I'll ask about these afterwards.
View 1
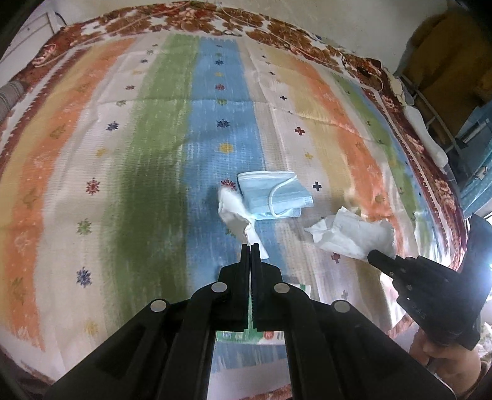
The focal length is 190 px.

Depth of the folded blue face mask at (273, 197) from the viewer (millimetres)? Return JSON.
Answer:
{"value_mm": 244}
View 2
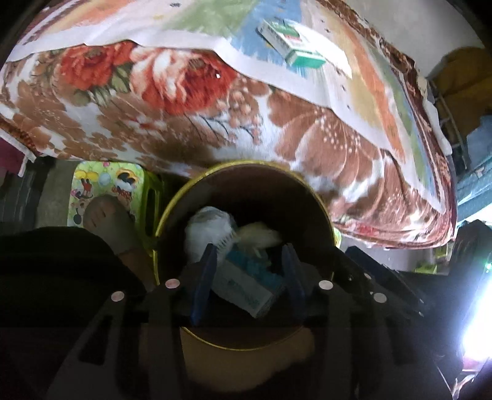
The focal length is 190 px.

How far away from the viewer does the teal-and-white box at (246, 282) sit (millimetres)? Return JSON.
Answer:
{"value_mm": 320}
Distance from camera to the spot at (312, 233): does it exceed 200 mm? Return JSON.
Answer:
{"value": true}
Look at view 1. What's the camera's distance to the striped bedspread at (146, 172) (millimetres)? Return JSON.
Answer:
{"value_mm": 227}
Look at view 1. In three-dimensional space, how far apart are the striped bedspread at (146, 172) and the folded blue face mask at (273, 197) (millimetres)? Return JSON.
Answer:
{"value_mm": 170}
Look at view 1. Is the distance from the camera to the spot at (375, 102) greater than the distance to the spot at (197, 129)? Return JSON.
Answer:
{"value": true}
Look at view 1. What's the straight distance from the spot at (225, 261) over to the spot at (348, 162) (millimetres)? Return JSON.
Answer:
{"value_mm": 314}
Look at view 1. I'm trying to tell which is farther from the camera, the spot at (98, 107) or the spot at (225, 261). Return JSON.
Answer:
{"value": "spot at (98, 107)"}
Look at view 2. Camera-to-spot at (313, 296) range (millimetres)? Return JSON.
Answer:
{"value_mm": 71}
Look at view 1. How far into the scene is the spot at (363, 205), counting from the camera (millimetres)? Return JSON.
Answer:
{"value_mm": 317}
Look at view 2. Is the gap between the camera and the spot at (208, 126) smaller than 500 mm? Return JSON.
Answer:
{"value": true}
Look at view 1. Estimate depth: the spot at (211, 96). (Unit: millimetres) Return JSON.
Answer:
{"value_mm": 324}
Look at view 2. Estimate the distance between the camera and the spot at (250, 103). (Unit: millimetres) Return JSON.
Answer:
{"value_mm": 188}
